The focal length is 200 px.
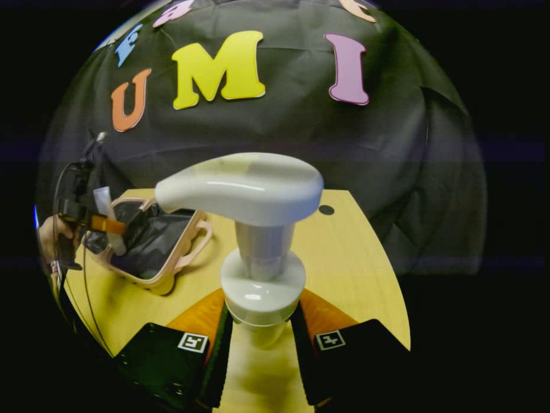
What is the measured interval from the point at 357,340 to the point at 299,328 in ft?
0.114

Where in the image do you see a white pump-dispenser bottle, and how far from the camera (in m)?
(260, 240), 0.071 m

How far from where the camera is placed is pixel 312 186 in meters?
0.063

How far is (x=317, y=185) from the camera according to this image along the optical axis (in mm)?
65

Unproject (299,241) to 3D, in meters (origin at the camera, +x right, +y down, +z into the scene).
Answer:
(0.067, 0.105, 0.516)

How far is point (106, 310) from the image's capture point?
0.908 feet

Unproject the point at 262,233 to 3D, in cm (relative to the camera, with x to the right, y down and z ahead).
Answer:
(-0.4, 1.1, 6.9)

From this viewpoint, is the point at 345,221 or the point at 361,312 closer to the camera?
the point at 361,312

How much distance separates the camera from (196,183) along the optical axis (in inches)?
2.45

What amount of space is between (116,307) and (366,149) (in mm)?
1002

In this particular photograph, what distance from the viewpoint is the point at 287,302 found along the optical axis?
0.084 meters

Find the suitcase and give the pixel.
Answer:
[159,246]

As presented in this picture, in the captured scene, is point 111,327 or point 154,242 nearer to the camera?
point 111,327

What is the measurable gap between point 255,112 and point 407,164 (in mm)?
688

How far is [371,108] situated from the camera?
576 millimetres

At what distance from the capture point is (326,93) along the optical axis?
0.544 metres

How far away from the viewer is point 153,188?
80.2 cm

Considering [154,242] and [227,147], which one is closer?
[154,242]

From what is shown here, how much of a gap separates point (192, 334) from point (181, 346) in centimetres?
1.1
